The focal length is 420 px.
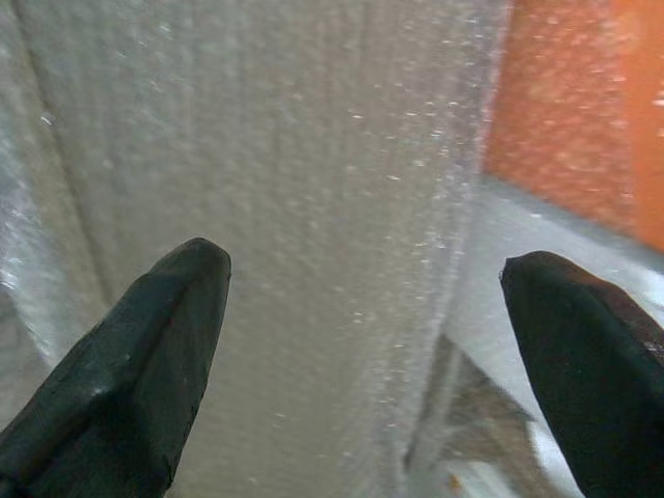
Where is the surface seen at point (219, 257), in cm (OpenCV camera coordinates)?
(-2.4, 0.2, 9.3)

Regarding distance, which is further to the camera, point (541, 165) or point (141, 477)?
point (541, 165)

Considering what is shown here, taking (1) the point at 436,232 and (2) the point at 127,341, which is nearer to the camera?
(2) the point at 127,341

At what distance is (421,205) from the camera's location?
0.222m

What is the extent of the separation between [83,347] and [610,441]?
0.264ft

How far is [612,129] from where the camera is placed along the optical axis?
0.217 metres

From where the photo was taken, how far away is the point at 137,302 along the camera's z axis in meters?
0.067

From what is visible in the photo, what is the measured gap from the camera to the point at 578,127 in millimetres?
228

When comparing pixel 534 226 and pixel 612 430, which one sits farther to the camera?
pixel 534 226

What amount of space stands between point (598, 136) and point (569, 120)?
0.017 metres

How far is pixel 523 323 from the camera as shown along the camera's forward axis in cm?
9.1

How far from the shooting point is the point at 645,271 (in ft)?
0.748

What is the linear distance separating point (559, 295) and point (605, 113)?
18.9 centimetres

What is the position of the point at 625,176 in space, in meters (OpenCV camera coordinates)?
(0.155, -0.037, 0.220)

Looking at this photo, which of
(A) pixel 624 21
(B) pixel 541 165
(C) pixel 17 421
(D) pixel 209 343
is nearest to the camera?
(C) pixel 17 421

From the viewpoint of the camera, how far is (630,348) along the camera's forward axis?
6.2cm

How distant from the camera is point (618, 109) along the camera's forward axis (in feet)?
0.699

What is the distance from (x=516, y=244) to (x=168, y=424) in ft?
0.811

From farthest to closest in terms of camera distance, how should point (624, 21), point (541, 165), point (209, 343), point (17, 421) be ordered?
point (541, 165)
point (624, 21)
point (209, 343)
point (17, 421)

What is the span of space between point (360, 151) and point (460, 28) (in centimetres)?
7.1

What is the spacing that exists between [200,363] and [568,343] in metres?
0.068

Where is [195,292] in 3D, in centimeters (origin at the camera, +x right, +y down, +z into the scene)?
(-2.4, 0.8, 7.6)

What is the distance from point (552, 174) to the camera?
9.64 inches
